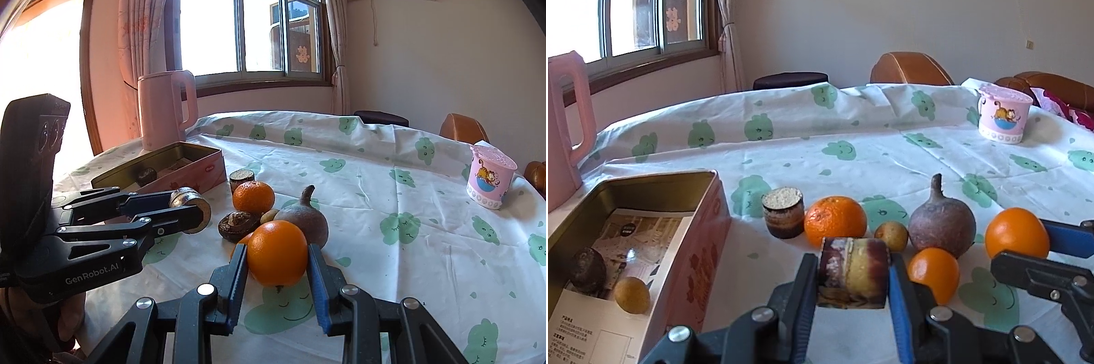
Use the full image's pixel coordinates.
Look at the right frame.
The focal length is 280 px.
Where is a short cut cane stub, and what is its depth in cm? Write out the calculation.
Position in the image: (783, 212)
Edge pixels: (782, 186), (782, 239)
Apparent size = 239 - 186 = 53 px
Real size ≈ 4.3 cm
Depth = focal length × real size / apparent size = 280 × 4.3 / 53 = 22.7 cm
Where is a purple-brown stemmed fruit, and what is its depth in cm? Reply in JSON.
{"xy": [942, 225], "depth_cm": 17.6}
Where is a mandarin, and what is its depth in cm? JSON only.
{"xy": [834, 221], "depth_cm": 19.2}
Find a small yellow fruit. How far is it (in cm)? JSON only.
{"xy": [631, 293], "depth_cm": 12.9}
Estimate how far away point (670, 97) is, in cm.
144.0
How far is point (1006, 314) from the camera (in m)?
0.152
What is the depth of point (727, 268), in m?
0.187
